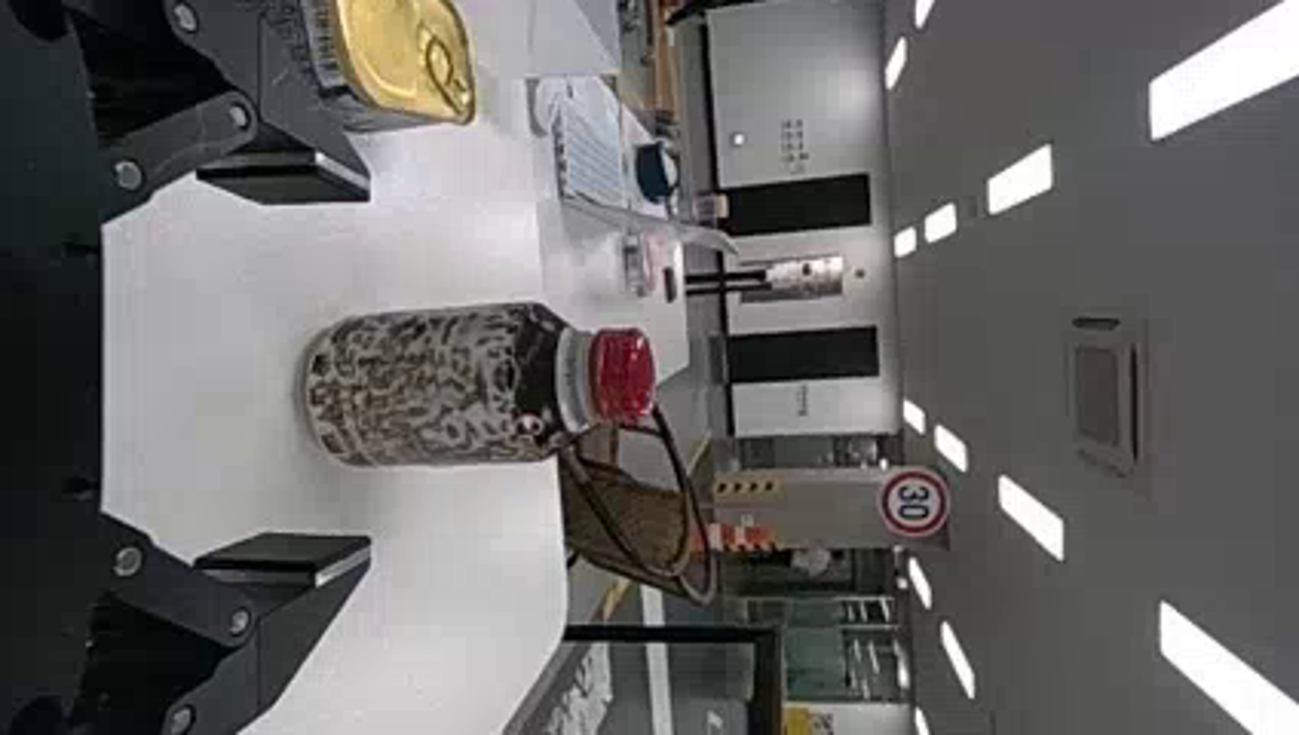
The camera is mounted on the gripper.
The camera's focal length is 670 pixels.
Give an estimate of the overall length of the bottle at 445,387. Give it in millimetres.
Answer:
136mm or so.
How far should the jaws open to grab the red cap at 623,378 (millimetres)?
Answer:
About 25mm across.
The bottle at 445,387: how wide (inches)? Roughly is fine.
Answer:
Looks like 2in.
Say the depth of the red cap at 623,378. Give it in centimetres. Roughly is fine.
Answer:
The depth is 26cm.
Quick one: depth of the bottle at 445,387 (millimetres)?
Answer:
It's about 247mm away.
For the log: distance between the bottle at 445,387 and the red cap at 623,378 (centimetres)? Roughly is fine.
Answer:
Straight line: 7cm.
